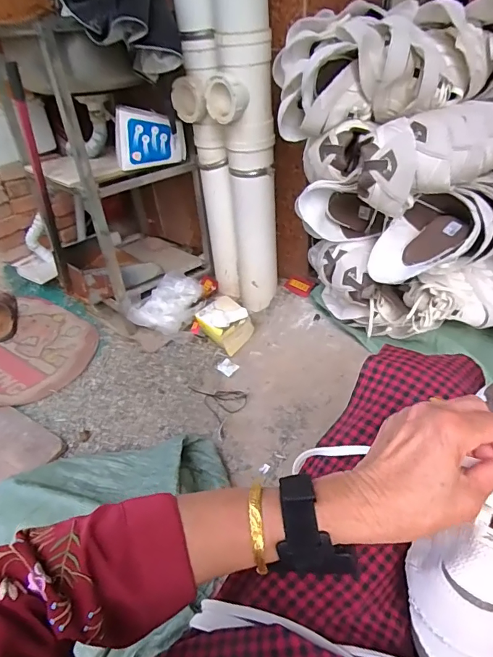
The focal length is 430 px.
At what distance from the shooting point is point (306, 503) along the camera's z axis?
0.275m

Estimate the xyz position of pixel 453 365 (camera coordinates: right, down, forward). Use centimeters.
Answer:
(21.2, 3.8, 43.8)

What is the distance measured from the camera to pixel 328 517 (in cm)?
27.2

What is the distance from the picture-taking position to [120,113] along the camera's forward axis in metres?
1.091

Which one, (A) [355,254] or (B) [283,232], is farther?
(B) [283,232]

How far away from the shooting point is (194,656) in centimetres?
30.6

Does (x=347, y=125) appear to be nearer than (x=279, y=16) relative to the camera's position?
Yes

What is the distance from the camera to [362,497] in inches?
10.84

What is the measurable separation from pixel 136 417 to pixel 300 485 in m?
0.834

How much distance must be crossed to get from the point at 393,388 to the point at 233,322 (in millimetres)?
755

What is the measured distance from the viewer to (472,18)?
76.3 cm

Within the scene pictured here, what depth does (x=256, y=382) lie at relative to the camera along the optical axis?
106.5 centimetres

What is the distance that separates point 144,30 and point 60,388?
0.835 m

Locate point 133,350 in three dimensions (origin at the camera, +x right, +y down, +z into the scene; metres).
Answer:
(-0.319, 0.063, 1.228)

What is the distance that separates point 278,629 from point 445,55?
0.878 meters

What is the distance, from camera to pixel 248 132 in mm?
988

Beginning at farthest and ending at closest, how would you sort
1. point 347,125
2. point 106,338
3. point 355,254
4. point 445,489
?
1. point 106,338
2. point 355,254
3. point 347,125
4. point 445,489

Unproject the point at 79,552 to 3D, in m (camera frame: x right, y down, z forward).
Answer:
(-0.099, 0.133, 0.251)

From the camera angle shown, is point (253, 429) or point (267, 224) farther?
point (267, 224)

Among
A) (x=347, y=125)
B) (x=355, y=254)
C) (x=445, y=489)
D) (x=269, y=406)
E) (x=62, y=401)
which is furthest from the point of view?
(x=62, y=401)

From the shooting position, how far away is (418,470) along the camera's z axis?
0.271m

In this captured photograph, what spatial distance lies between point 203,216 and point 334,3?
0.574m

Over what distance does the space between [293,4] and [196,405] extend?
877 mm
